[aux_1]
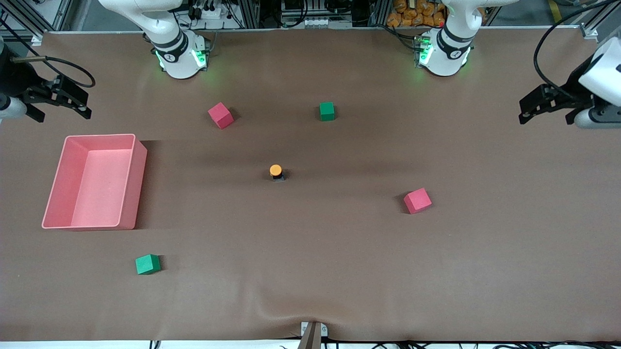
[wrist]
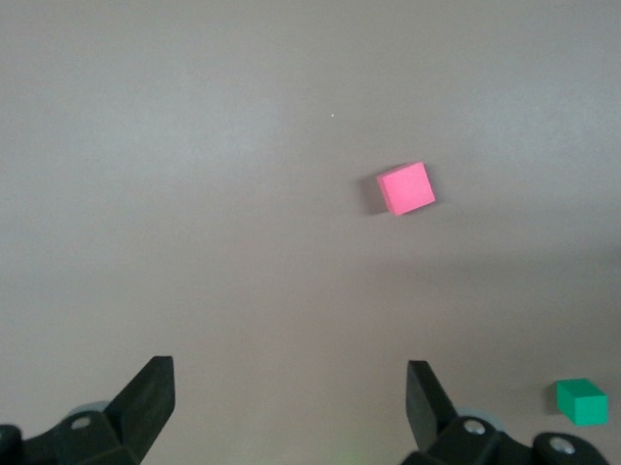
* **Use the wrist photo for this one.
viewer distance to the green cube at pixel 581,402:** 60.5 cm
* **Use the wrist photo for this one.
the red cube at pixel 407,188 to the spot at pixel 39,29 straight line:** 59.2 cm
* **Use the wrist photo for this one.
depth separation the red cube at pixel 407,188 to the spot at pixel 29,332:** 12.0 cm
